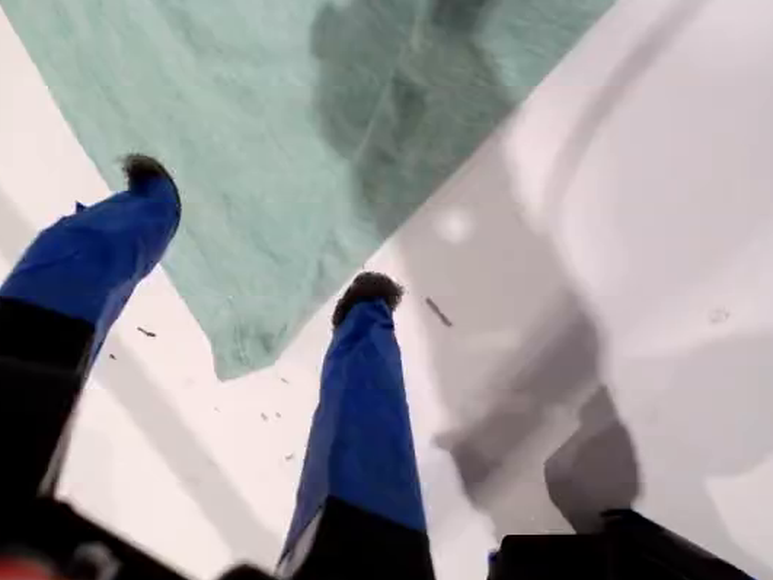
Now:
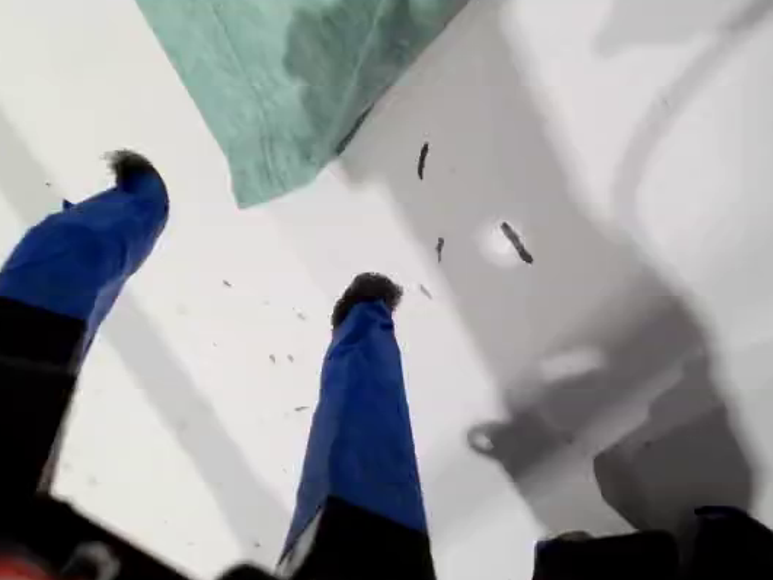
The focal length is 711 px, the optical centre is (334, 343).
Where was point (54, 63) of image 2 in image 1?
[75, 190]
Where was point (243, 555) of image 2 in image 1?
out of view
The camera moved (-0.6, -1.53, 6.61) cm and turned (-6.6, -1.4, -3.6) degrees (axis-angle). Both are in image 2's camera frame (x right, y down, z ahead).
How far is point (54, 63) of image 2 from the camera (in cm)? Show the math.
Match in image 1: (75, 190)
Lens distortion: small
Without the rotation = (75, 190) rotated by (6.6, 1.4, 3.6) degrees = (99, 87)
Disparity in x = 99 - 54 = 45 px
Pixels from centre = 99 - 334 = -235 px
Depth = (focal length · move right - pixels from centre · move ahead) / disparity = (711 · (-0.6) - (-235) · 6.61) / 45 = (-426.6 - (-1553.35)) / 45 = 1126.75 / 45 = 25.0 cm
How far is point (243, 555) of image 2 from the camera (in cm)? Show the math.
Match in image 1: out of view, so can't triangulate
Depth by eye ≈ 34.9 cm
